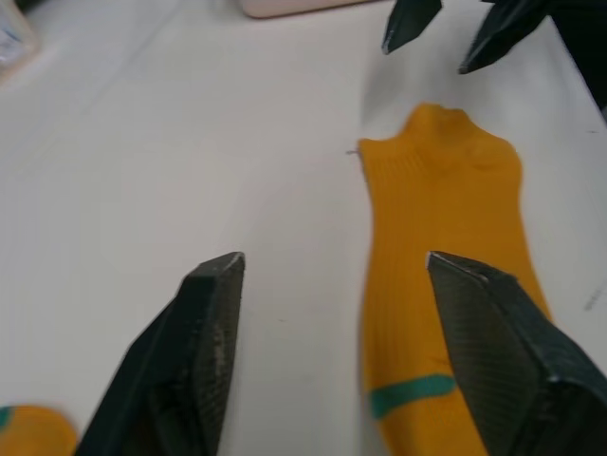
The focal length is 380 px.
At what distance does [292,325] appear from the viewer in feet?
0.561

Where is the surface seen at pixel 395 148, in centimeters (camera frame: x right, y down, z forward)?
(5.6, -5.0, 23.6)

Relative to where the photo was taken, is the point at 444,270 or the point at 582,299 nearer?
the point at 444,270

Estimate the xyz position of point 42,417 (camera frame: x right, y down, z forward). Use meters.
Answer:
(-0.108, 0.078, 0.153)

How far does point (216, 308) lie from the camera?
0.070m

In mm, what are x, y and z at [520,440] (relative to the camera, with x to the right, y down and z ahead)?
(35, 35, 61)

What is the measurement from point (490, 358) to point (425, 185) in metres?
0.158

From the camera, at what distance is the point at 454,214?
0.200 m

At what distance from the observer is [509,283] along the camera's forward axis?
72mm

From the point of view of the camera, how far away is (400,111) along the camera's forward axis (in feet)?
0.865

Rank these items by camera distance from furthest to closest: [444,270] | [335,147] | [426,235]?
[335,147] > [426,235] > [444,270]

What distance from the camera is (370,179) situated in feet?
0.727

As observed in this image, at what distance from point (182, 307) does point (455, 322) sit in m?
0.058

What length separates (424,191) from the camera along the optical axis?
0.212m

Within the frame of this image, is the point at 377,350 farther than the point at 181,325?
Yes

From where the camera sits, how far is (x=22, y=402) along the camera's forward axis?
0.159 metres

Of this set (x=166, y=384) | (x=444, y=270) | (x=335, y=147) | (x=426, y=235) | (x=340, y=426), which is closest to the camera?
(x=166, y=384)

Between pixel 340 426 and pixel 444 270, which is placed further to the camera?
pixel 340 426

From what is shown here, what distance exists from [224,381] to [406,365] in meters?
0.101

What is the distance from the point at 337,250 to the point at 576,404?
0.469 ft

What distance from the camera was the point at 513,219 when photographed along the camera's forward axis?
195 mm

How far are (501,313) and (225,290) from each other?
52 millimetres

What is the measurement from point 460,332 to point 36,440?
163 millimetres
